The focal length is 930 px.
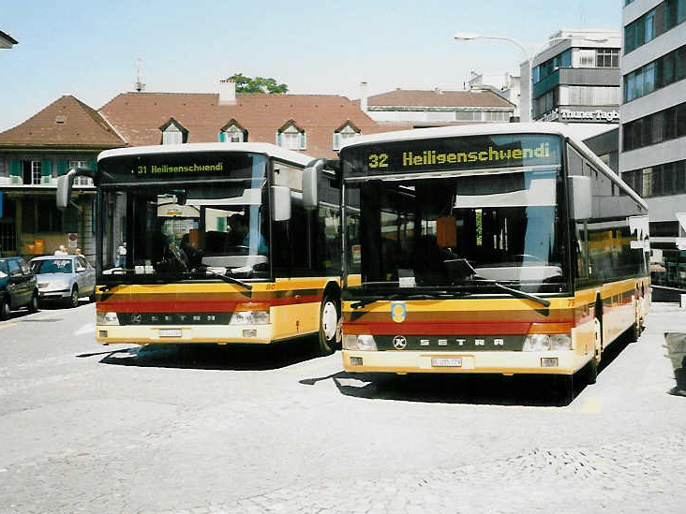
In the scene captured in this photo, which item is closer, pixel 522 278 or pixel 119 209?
pixel 522 278

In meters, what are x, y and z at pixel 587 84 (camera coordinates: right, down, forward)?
(18.12, -12.80, 68.83)

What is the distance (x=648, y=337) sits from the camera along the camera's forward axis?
711 inches

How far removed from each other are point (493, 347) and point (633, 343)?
8.56m

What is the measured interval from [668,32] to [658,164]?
7.03 meters

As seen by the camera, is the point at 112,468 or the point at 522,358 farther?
the point at 522,358

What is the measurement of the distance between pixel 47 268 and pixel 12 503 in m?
25.6

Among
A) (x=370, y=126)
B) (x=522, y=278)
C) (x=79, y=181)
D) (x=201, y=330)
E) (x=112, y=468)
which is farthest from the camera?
(x=370, y=126)

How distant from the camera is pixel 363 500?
574cm

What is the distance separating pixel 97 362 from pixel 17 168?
50873 millimetres

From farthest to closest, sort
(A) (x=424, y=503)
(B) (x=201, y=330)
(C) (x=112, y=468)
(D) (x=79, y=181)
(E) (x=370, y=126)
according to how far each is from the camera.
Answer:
1. (E) (x=370, y=126)
2. (D) (x=79, y=181)
3. (B) (x=201, y=330)
4. (C) (x=112, y=468)
5. (A) (x=424, y=503)

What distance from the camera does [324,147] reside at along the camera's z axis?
223 ft

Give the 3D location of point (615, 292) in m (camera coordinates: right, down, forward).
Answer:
(3.86, 0.51, 13.16)

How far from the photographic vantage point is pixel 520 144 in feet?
30.1

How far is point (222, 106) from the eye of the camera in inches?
2722

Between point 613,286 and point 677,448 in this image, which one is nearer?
point 677,448

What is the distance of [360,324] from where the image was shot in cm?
977

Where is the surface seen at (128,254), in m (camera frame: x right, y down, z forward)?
(-2.86, -0.04, 12.52)

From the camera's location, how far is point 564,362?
9035 mm

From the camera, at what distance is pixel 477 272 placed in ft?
30.3

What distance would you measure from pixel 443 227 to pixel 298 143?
195ft

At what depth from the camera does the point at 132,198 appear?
1246 centimetres

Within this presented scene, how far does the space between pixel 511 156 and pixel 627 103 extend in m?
49.2
